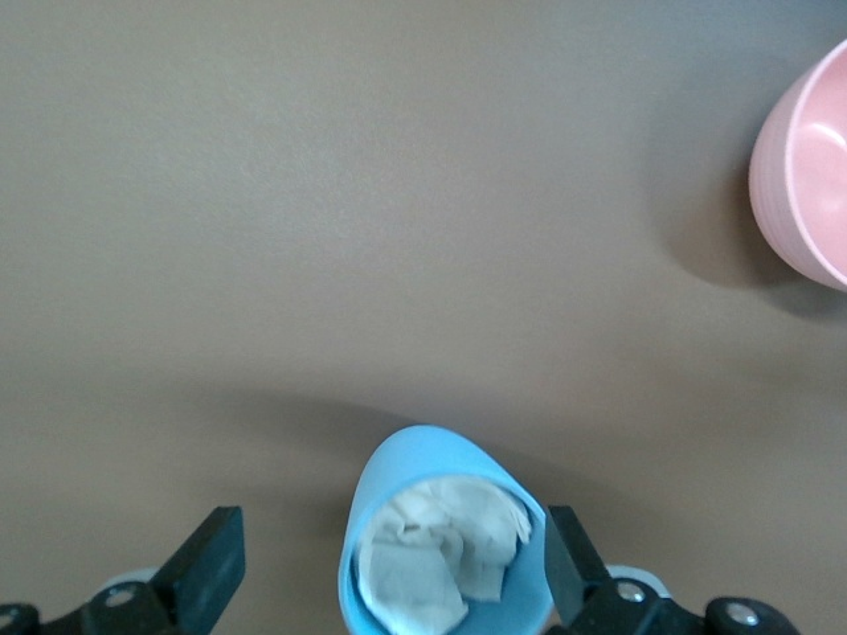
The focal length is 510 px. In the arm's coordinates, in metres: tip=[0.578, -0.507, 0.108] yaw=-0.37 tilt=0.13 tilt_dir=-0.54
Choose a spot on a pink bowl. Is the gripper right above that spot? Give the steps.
Pink bowl: at (807, 237)
Going straight down, the gripper lands at: (391, 487)
Gap right in the picture ~ 0.200 m
Gap up in the picture ~ 0.089 m
Picture right, in the arm's axes = (cos(yaw), sin(yaw)) = (cos(-0.37), sin(-0.37)) = (0.932, -0.362)
Picture up, in the arm's axes = (-sin(yaw), cos(yaw)) = (0.362, 0.932)
Move = gap right * picture right + gap up * picture up = 0.200 * (0.932, -0.362) + 0.089 * (0.362, 0.932) = (0.219, 0.011) m
Goal = tip + move = (0.578, -0.507) + (0.219, 0.011) = (0.797, -0.496) m
Length of the move = sqrt(0.219**2 + 0.011**2) = 0.219 m
Lined up (within 0.02 m)? 0.219 >= 0.02, so no
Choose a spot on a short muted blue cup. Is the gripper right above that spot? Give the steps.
Short muted blue cup: at (421, 453)
Going straight down, the gripper lands at: (391, 487)
Gap right in the picture ~ 0.015 m
Gap up in the picture ~ -0.001 m
Picture right, in the arm's axes = (cos(yaw), sin(yaw)) = (cos(-0.37), sin(-0.37)) = (0.932, -0.362)
Picture up, in the arm's axes = (-sin(yaw), cos(yaw)) = (0.362, 0.932)
Move = gap right * picture right + gap up * picture up = 0.015 * (0.932, -0.362) + (-0.001) * (0.362, 0.932) = (0.014, -0.006) m
Goal = tip + move = (0.578, -0.507) + (0.014, -0.006) = (0.592, -0.513) m
Length of the move = sqrt(0.014**2 + (-0.006)**2) = 0.015 m
Lined up (within 0.02 m)? 0.015 < 0.02, so yes
